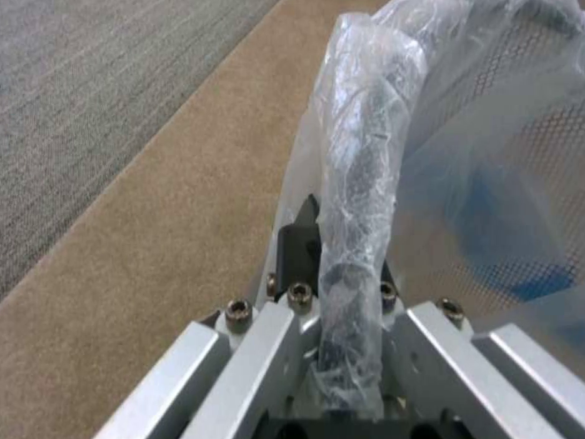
which of pixel column 115, row 154 and pixel column 252, row 125 does the camera see from farther away pixel column 252, row 125
What depth would a depth sensor at the camera report for pixel column 469, row 39? [cm] 12.8cm
From the camera's point of view, is pixel column 549, row 84 more than 21cm away? Return a boolean. false
